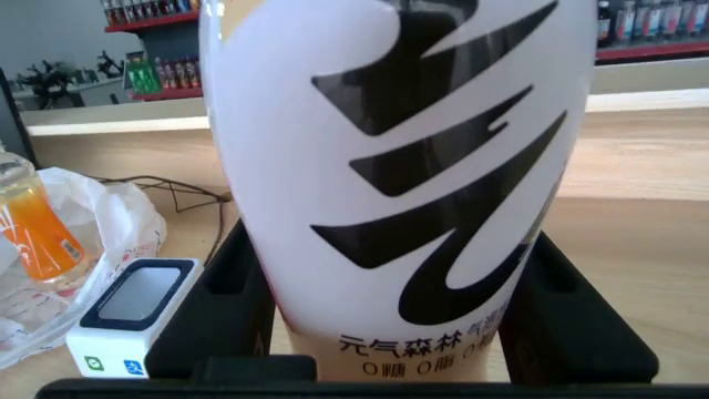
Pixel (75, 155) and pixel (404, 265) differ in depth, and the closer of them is pixel (404, 265).
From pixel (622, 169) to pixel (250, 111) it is 21.5 in.
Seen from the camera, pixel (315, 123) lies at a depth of 2.1 in.
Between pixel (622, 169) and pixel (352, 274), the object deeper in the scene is pixel (622, 169).
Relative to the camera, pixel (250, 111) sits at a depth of 2.1 in.
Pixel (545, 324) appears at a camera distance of 2.8 in.
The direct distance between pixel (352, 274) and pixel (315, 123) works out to 1.1 in.
